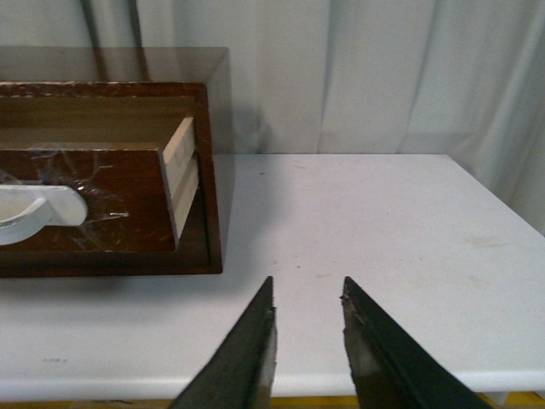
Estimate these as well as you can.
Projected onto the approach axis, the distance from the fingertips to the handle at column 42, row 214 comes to 10.0 cm.
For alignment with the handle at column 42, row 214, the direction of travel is left.
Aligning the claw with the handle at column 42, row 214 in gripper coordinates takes 15.0 cm to the left and 3.7 cm down.
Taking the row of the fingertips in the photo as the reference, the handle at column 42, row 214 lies above it.
